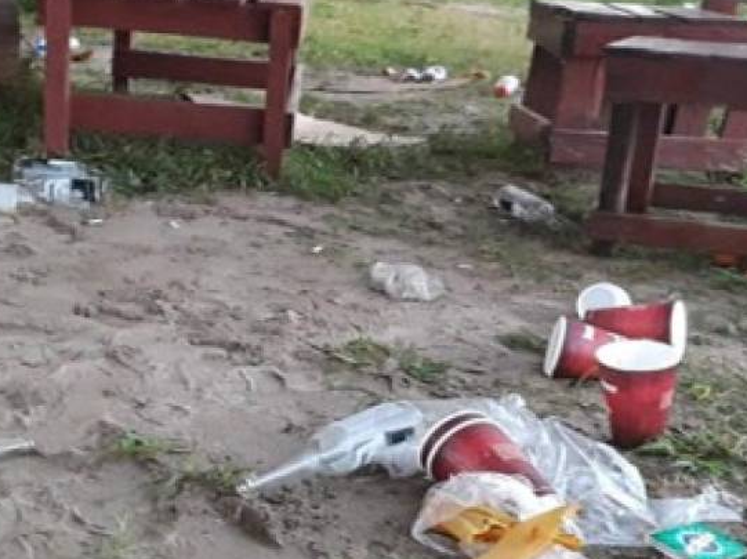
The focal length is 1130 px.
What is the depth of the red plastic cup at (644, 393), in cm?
234.8
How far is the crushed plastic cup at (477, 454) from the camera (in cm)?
207.2
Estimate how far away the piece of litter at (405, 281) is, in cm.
319.3
